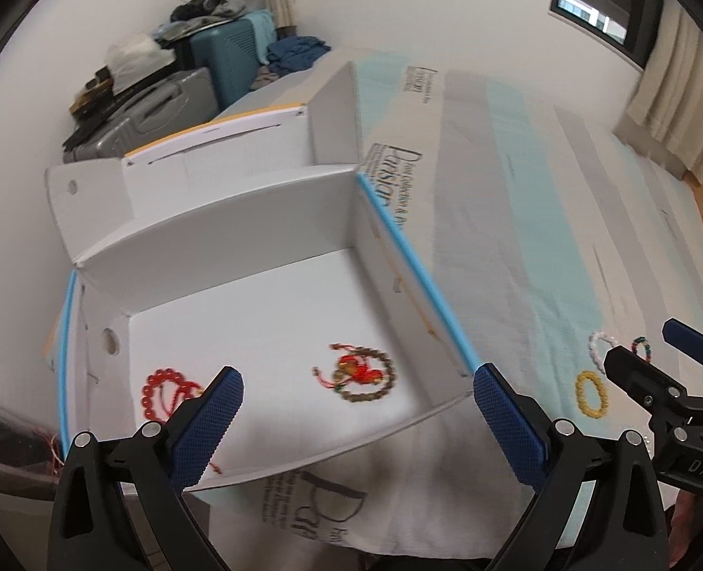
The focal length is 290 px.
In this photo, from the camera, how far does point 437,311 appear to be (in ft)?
0.649

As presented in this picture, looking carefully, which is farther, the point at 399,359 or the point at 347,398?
the point at 399,359

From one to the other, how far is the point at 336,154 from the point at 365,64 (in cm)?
75.6

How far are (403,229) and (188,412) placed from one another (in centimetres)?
36.4

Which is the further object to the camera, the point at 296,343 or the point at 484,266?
the point at 484,266

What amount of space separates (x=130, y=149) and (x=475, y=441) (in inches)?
32.49

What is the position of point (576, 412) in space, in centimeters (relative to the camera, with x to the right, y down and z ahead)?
(28.4, 16.0, 25.4)

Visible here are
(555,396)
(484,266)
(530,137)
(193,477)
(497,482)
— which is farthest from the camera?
(530,137)

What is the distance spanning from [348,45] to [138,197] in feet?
3.290

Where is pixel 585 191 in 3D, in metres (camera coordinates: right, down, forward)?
(0.591, -0.245, 0.522)

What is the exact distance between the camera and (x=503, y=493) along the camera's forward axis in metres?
0.213

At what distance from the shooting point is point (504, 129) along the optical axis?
25.06 inches

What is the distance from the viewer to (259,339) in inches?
11.80

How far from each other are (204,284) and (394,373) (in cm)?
24.6

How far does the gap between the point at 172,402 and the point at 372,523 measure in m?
0.243

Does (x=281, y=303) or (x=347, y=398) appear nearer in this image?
(x=347, y=398)

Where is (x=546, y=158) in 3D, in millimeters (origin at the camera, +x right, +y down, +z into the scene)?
(513, -342, 577)

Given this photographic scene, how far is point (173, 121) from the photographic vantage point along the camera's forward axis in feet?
1.833

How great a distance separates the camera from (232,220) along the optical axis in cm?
26.9

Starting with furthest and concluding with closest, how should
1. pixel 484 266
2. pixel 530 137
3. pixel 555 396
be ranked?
1. pixel 530 137
2. pixel 484 266
3. pixel 555 396

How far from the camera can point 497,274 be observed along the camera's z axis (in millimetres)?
360

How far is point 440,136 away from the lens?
0.577 meters

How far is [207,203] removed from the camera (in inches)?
9.53
